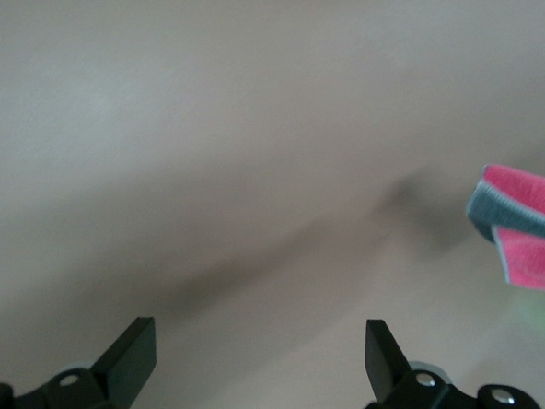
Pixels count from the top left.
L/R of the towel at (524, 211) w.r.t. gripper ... right
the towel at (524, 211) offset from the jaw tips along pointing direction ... 4.9 in
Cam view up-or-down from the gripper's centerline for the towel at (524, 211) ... up
